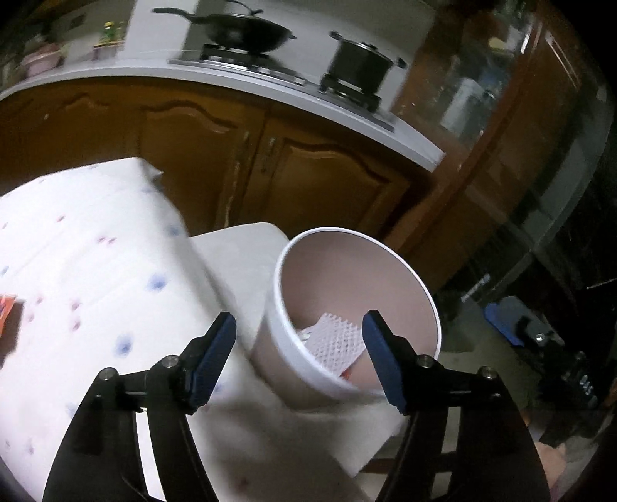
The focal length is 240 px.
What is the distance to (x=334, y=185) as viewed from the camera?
2.111ft

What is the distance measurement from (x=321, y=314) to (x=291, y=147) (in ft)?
1.41

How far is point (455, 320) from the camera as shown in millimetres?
902

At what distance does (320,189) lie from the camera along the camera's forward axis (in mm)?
655

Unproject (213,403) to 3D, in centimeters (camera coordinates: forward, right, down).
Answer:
(13.4, -5.8, 10.3)

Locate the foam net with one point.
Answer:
[336,342]

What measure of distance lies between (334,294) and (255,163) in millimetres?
437

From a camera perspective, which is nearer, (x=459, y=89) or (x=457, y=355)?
(x=459, y=89)

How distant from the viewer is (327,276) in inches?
13.09

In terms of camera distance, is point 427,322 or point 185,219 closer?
point 427,322

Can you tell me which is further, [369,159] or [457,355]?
[457,355]

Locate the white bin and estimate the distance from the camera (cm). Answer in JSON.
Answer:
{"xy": [347, 234], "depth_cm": 29.0}

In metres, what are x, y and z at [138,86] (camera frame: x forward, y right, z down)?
(0.429, -0.447, -0.472)

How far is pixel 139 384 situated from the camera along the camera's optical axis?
63mm

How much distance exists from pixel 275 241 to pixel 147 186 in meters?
0.35

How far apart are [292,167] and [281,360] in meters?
0.54

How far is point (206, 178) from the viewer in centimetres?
64.1

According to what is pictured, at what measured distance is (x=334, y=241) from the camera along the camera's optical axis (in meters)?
0.29

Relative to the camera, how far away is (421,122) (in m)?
0.73
